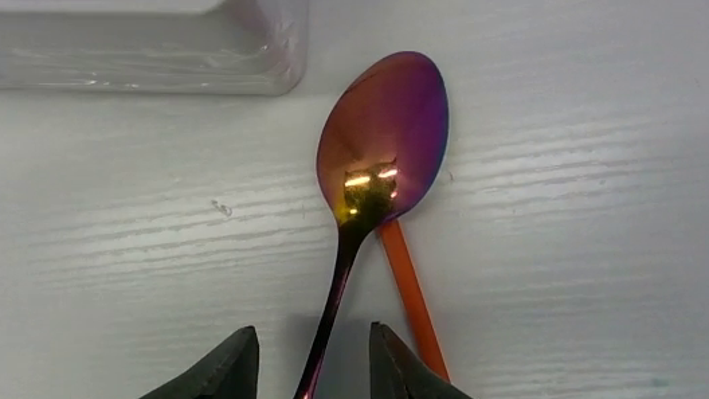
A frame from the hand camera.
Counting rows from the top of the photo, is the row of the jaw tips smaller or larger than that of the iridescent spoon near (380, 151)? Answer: The row number is larger for the jaw tips.
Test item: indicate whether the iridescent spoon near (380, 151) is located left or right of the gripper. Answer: My answer: right.
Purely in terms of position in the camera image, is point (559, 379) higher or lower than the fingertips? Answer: Point (559, 379) is lower in the camera image.
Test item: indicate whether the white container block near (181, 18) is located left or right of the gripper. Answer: My answer: left.
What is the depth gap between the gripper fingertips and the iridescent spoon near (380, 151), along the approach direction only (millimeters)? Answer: Roughly 41 millimeters ahead of the tips.
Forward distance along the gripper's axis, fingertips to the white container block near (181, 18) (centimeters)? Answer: Approx. 1.9 centimeters.
